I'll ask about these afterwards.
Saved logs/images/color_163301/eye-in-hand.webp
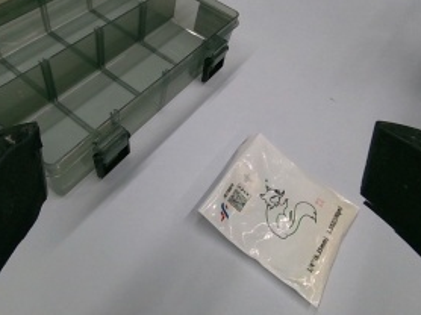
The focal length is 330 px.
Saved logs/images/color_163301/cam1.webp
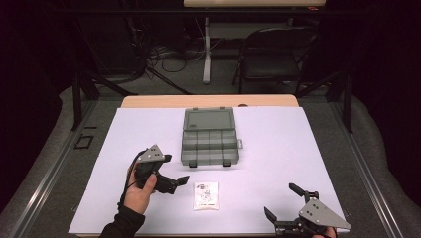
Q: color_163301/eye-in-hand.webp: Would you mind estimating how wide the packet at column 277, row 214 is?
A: 3.3 inches
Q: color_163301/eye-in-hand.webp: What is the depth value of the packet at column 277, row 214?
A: 8.4 inches
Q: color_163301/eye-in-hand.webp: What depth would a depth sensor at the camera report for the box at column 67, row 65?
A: 9.1 inches
